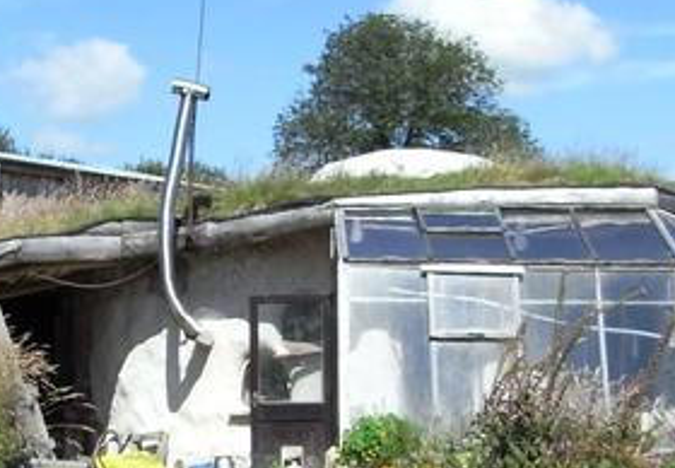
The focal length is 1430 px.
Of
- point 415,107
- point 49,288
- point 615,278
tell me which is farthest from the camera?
point 415,107

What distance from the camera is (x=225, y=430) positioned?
15640 millimetres

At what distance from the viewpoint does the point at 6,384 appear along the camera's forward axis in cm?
1058

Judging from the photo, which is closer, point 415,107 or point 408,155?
point 408,155

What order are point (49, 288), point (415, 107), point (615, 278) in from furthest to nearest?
point (415, 107)
point (49, 288)
point (615, 278)

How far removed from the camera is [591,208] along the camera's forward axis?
15.8 metres

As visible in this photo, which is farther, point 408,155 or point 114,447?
point 408,155

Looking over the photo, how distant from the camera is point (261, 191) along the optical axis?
1646 cm

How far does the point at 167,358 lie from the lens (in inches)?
631

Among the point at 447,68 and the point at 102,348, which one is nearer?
the point at 102,348

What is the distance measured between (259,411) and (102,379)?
2.43m

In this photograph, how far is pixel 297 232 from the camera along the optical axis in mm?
15827

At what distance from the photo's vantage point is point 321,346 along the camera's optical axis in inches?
607

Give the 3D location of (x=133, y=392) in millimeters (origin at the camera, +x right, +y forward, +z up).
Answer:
(-2289, 16122, -1776)

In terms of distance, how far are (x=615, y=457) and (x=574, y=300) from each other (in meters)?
2.59

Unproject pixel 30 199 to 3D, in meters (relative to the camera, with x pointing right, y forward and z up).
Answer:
(-5.00, 23.57, 0.56)

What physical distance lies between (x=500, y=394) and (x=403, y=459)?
3.83ft

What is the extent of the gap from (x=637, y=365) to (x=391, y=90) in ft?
77.8

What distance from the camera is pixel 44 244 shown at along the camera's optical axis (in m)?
15.5

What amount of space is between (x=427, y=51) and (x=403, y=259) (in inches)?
920

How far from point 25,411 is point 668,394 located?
20.1ft

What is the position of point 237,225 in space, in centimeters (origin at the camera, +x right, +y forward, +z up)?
(-108, 1560, 9)

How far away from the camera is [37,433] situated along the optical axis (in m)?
12.6
